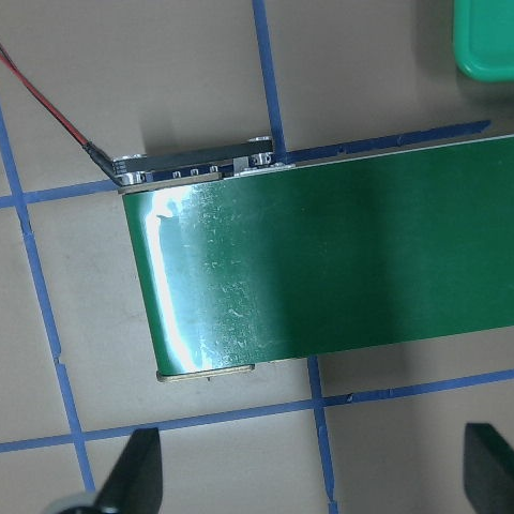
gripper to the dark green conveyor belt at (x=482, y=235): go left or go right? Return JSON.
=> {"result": "right"}
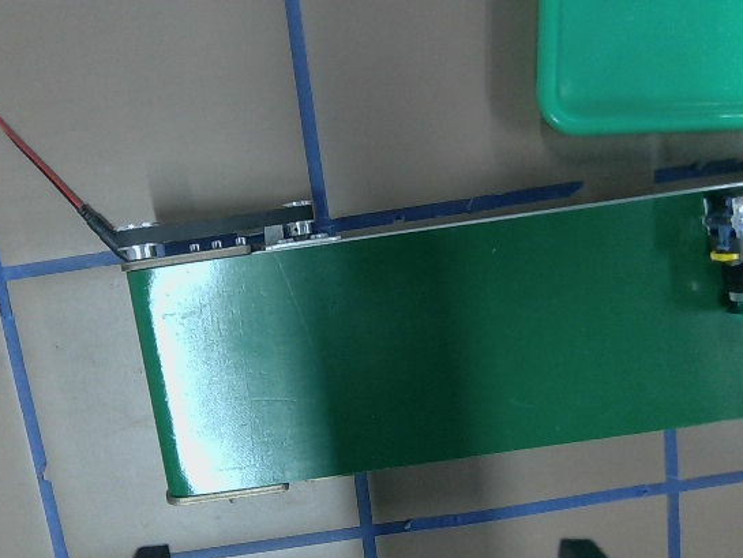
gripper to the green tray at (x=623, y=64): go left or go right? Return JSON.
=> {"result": "right"}
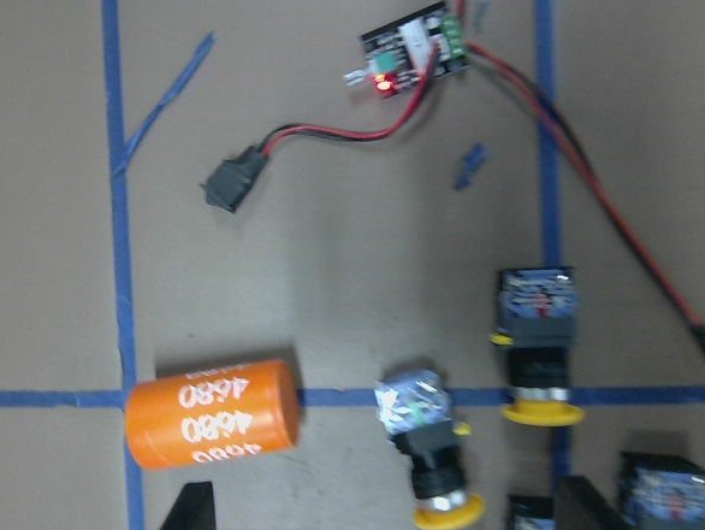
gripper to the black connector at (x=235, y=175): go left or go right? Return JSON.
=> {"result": "left"}
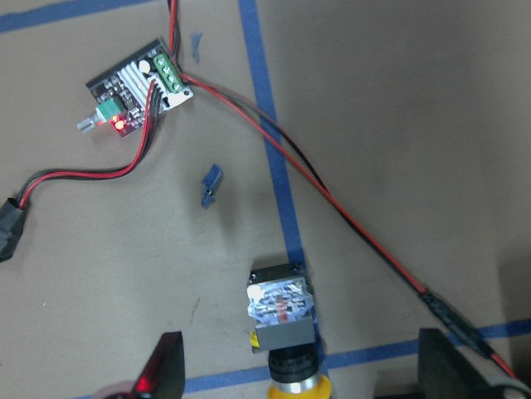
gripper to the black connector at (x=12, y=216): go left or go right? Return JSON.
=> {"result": "left"}
